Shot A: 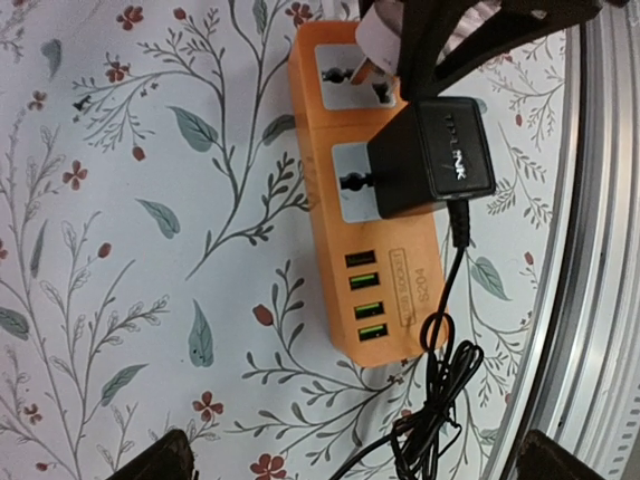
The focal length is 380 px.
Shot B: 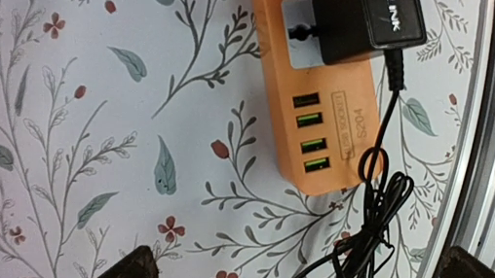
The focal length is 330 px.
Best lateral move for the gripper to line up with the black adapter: right.
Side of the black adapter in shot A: right.
